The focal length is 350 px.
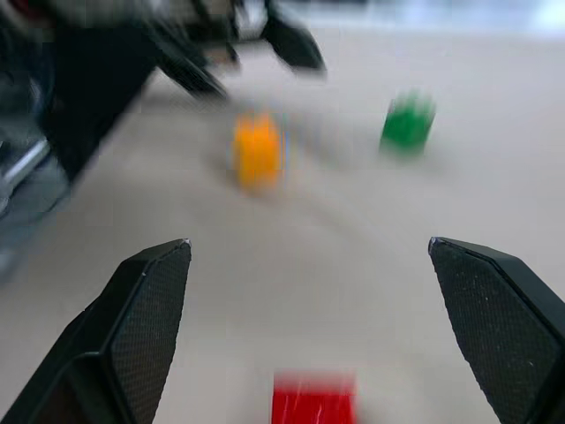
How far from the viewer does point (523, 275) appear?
7.2cm

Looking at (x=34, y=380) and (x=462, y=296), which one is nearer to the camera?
(x=34, y=380)

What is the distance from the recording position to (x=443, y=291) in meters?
0.095

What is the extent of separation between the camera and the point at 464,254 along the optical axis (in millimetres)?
85

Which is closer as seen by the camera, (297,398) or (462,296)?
(462,296)

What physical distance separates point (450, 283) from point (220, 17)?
0.842 ft

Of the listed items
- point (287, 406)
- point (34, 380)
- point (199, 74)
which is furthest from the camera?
point (199, 74)

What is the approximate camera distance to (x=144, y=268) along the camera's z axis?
0.074 m

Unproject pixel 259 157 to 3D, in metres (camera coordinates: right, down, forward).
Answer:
(-0.015, -0.044, 0.281)

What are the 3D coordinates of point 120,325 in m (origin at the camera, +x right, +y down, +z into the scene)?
(-0.028, 0.020, 0.062)

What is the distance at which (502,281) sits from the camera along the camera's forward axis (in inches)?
2.81

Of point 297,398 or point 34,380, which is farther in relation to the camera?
point 297,398

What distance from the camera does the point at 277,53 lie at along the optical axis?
0.286m

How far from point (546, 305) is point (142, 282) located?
0.078m

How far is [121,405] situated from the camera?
0.062 meters

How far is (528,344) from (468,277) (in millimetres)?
21

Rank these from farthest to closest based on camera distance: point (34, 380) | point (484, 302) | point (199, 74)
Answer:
point (199, 74) → point (484, 302) → point (34, 380)

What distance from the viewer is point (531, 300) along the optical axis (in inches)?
2.56

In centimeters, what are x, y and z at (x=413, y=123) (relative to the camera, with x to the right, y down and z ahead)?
(12.6, -8.2, 32.1)

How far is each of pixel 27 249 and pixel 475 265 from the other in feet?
0.893

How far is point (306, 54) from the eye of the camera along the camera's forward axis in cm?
28.7

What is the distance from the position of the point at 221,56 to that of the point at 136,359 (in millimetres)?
265

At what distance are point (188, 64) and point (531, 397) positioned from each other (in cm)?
22.2
